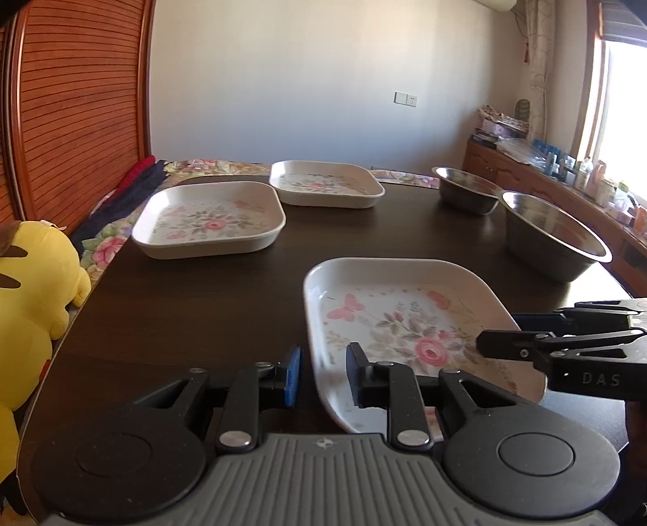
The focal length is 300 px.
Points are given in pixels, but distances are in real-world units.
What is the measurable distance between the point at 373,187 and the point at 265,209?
0.162m

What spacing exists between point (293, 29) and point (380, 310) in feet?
7.087

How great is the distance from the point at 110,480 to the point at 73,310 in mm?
639

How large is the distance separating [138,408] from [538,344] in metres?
0.183

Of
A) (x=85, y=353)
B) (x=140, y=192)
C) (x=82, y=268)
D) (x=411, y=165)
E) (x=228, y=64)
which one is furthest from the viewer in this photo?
(x=411, y=165)

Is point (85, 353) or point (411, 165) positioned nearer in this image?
point (85, 353)

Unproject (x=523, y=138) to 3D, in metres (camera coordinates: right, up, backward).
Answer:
(1.476, 1.059, -1.705)

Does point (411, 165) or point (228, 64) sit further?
point (411, 165)

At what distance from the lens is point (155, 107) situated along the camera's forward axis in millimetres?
1665

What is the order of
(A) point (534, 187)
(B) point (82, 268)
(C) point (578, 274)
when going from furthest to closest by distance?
(A) point (534, 187) > (B) point (82, 268) > (C) point (578, 274)

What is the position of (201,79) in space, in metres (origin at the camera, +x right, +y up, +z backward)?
(-0.865, 1.395, -1.620)

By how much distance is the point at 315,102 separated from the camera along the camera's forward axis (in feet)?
6.022

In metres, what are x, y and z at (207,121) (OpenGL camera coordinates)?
(-0.849, 1.129, -1.813)

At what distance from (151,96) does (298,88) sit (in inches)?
43.06

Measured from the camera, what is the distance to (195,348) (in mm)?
168

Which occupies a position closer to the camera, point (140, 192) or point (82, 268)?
point (82, 268)

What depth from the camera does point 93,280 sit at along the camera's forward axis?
0.513 metres

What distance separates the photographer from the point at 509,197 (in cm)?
34.5

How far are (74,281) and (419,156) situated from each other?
229.9 centimetres

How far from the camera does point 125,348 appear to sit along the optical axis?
0.514ft

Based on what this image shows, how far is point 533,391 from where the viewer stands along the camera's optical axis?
0.455ft

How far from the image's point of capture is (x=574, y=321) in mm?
150

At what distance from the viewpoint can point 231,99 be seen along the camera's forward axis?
1.744 meters
